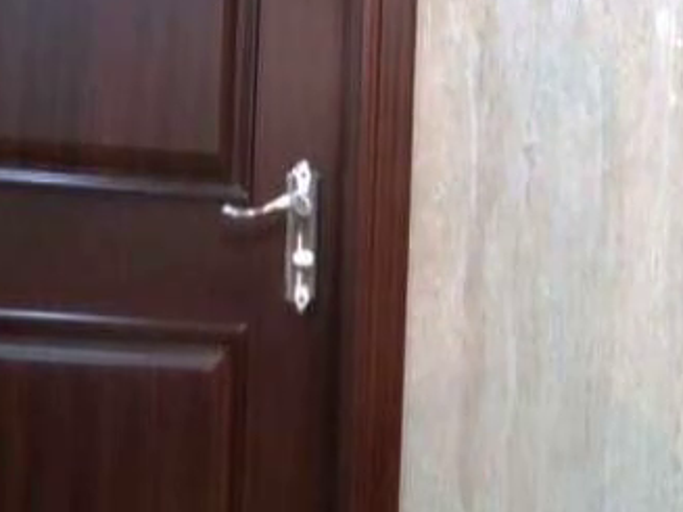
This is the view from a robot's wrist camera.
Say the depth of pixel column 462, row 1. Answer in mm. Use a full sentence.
The depth of pixel column 462, row 1 is 857 millimetres.
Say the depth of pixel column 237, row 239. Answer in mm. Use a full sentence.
The depth of pixel column 237, row 239 is 899 millimetres.
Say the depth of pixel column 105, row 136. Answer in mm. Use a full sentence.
The depth of pixel column 105, row 136 is 888 millimetres.
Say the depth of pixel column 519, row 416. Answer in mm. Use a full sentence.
The depth of pixel column 519, row 416 is 827 millimetres.
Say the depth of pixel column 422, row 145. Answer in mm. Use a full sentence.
The depth of pixel column 422, row 145 is 838 millimetres.
